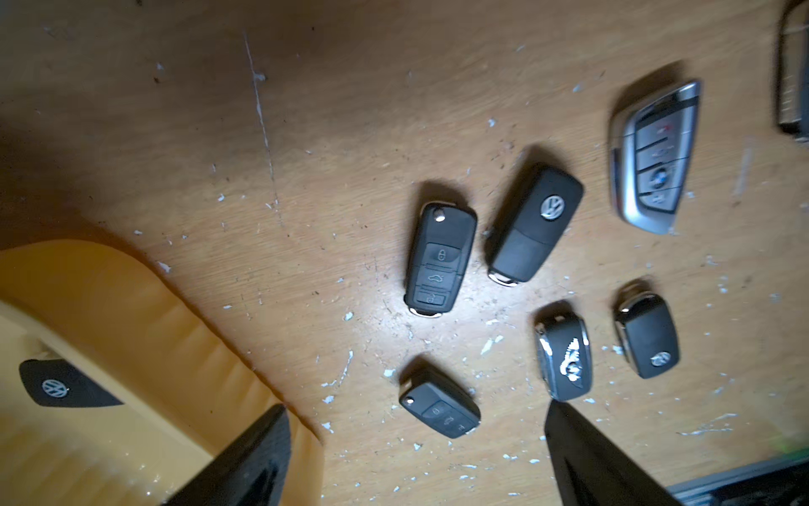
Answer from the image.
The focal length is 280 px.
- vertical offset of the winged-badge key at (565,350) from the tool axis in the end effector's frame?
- 5.4 centimetres down
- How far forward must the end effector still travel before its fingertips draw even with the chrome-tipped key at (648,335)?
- 9.2 centimetres
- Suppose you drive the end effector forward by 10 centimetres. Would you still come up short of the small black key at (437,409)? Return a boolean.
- false
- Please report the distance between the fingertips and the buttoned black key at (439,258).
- 8.2 centimetres
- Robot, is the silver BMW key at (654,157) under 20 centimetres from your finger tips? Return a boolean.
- true
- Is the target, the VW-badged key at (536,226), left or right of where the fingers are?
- right
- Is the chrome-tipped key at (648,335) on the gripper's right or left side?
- right
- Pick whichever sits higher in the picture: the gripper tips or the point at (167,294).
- the point at (167,294)
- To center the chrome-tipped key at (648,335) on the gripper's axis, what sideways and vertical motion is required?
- 16.5 centimetres to the right / 4.9 centimetres down
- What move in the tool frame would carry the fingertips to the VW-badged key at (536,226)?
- 6.8 centimetres to the right / 3.0 centimetres up / 8.6 centimetres forward
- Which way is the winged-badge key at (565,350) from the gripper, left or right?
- right
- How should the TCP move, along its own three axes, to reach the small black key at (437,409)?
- 1.6 centimetres to the right / 9.6 centimetres down / 7.3 centimetres forward
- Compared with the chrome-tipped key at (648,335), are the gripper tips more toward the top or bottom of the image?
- bottom
